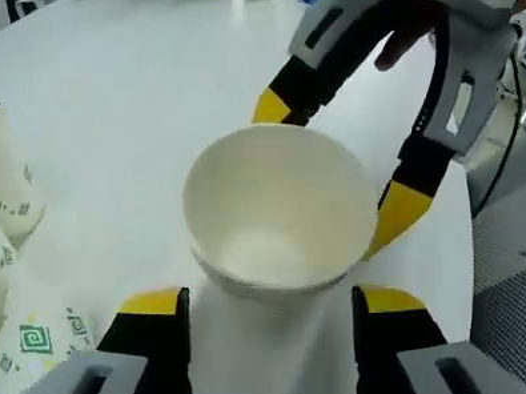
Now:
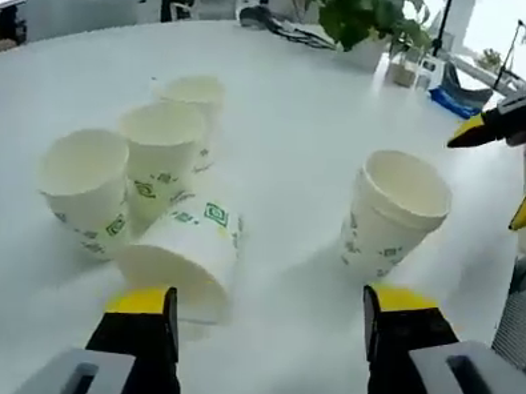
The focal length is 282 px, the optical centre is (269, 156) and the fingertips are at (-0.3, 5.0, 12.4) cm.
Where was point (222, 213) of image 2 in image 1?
[41, 335]
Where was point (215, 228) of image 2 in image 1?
[39, 362]
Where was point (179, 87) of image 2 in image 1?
out of view
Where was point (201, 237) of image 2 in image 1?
[26, 386]
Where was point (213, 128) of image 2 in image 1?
[12, 179]
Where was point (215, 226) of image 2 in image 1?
[38, 360]
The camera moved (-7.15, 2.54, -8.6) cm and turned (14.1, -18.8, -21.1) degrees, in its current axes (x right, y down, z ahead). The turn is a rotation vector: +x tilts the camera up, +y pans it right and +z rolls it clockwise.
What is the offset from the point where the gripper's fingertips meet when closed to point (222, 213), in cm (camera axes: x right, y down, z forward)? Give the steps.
Match in image 1: (41, 335)
Lens distortion: too large to triangulate
Estimated depth ≈ 17.6 cm
Right of the camera ≈ -3.0 cm
Down from the camera ≈ 3.7 cm
From the fingertips = (right, down, depth) − fingertips = (-3.0, 3.7, 17.6) − (-0.3, 5.0, 12.4) = (-2.7, -1.3, 5.2) cm
Between the fingers? no
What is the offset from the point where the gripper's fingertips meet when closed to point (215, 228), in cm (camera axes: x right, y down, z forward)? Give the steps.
Match in image 1: (39, 362)
Lens distortion: too large to triangulate
Estimated depth ≈ 16.1 cm
Right of the camera = (x − centre x) × depth / focal length = (215 − 269) × 16.1 / 282 = -3.1 cm
Down from the camera = (y − centre y) × depth / focal length = (228 − 156) × 16.1 / 282 = 4.1 cm
From the fingertips = (right, down, depth) − fingertips = (-3.1, 4.1, 16.1) − (-0.3, 5.0, 12.4) = (-2.8, -0.9, 3.7) cm
Between the fingers? no
